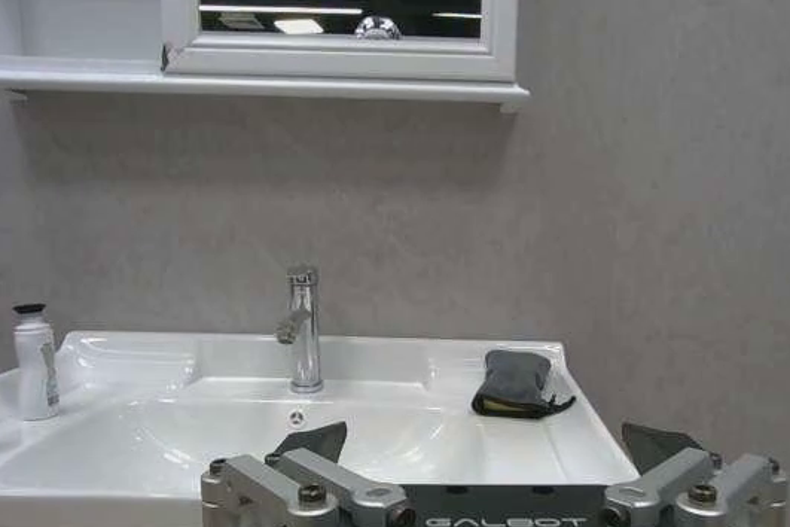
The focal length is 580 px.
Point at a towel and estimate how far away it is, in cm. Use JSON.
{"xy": [515, 383], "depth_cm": 81.1}
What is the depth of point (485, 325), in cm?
95.5
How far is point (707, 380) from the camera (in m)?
0.976
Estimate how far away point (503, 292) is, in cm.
94.6
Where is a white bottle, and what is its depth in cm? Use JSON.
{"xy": [36, 363], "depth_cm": 72.5}
